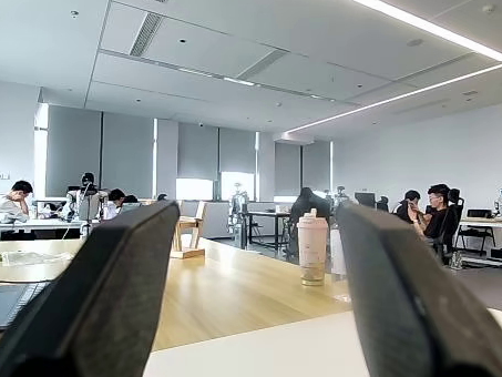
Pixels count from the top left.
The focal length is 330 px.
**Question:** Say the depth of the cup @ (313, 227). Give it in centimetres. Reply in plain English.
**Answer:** The depth of the cup @ (313, 227) is 76.1 cm.

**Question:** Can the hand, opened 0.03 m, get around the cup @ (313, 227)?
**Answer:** nope

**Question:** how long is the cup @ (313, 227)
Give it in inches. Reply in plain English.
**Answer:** Measured along its longest side, the cup @ (313, 227) is about 6.6 in.

